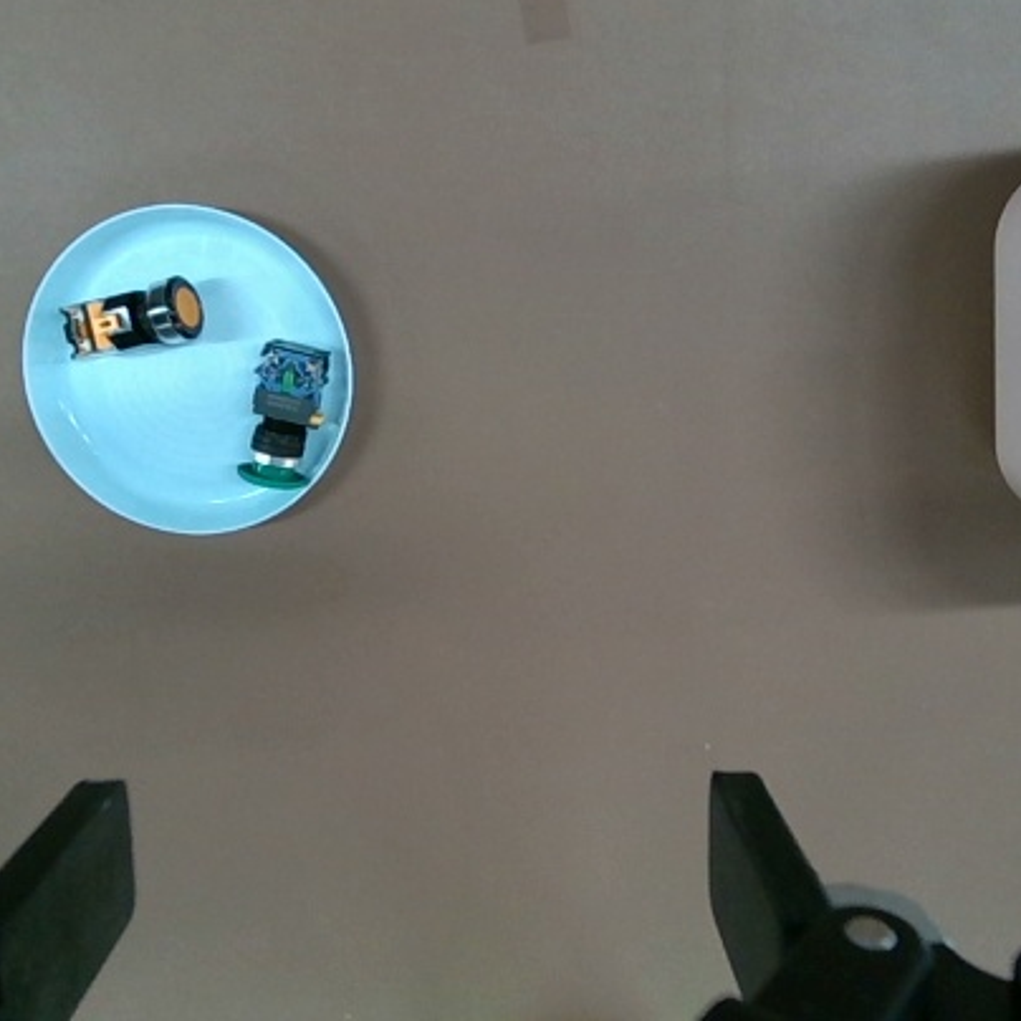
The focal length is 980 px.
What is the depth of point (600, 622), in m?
0.58
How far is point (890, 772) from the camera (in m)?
0.60
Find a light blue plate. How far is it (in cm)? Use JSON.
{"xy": [145, 428], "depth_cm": 56.7}
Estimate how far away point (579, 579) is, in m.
0.58
